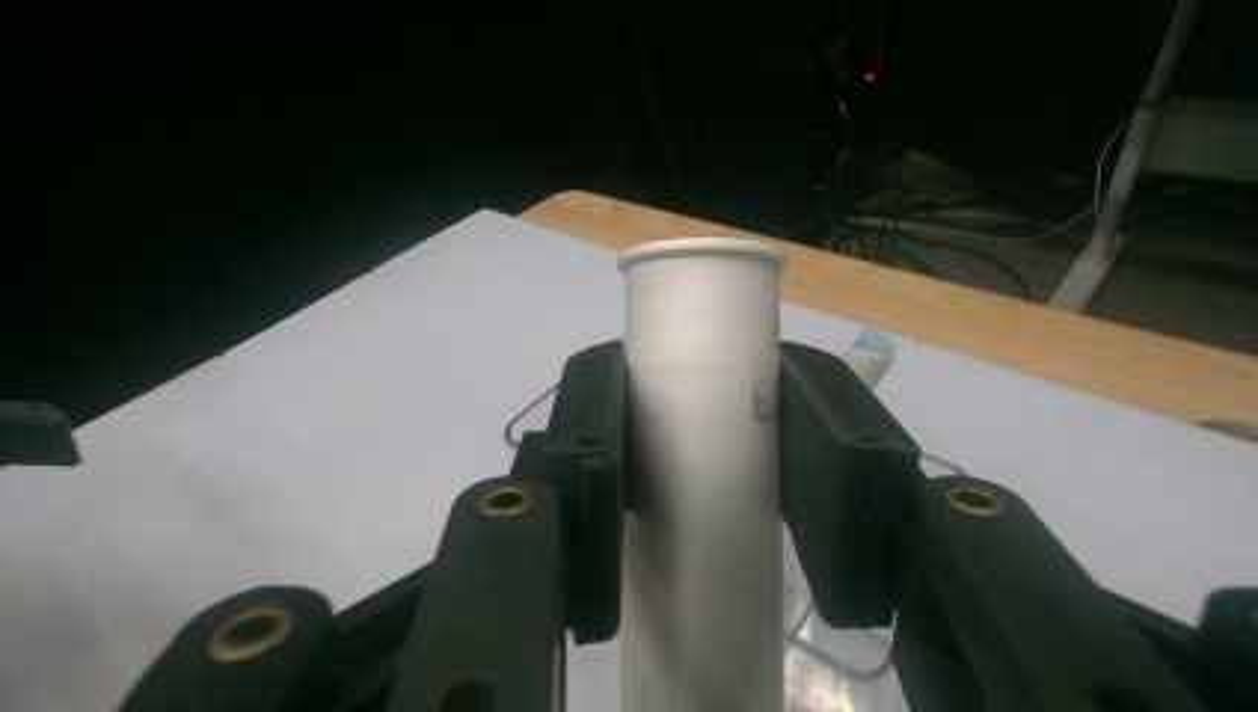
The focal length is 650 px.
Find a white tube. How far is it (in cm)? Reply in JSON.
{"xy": [701, 615], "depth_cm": 7.7}
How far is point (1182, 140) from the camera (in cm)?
128.4
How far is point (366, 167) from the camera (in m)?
0.915
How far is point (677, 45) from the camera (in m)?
1.386
